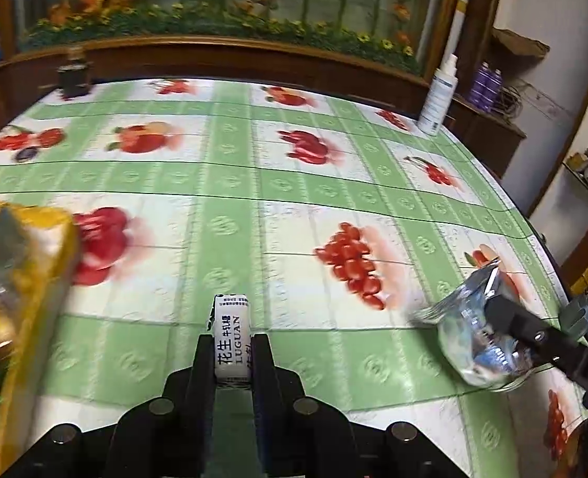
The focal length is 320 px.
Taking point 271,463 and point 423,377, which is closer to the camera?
point 271,463

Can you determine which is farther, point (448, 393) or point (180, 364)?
point (448, 393)

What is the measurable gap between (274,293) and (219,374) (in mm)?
129

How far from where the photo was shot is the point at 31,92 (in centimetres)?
89.0

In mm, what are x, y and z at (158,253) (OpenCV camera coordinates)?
(-101, 11, 226)

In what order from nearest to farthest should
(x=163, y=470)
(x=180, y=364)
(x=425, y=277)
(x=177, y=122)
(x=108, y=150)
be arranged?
(x=163, y=470) → (x=180, y=364) → (x=425, y=277) → (x=108, y=150) → (x=177, y=122)

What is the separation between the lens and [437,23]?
1.074 meters

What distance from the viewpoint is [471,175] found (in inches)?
19.56

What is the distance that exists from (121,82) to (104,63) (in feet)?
2.238

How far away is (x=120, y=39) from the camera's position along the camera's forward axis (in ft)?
2.927

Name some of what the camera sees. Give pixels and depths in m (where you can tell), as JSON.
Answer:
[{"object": "blurred yellow-rimmed clear bag", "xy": [3, 288]}, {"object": "fruit-print tablecloth", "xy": [248, 179], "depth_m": 0.320}, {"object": "white spray bottle", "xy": [438, 95], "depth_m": 0.533}, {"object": "small white candy bar", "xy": [230, 336], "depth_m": 0.108}, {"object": "dark bottle", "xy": [73, 72], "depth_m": 0.397}]

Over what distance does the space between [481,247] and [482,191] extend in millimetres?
175

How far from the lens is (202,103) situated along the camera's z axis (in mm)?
453

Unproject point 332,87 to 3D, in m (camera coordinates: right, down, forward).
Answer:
(0.175, -0.606, 1.197)

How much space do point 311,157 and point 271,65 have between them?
908 millimetres

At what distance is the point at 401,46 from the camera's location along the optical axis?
117.0 centimetres

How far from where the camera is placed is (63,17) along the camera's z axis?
78.6cm

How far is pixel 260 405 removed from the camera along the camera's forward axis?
0.077 m
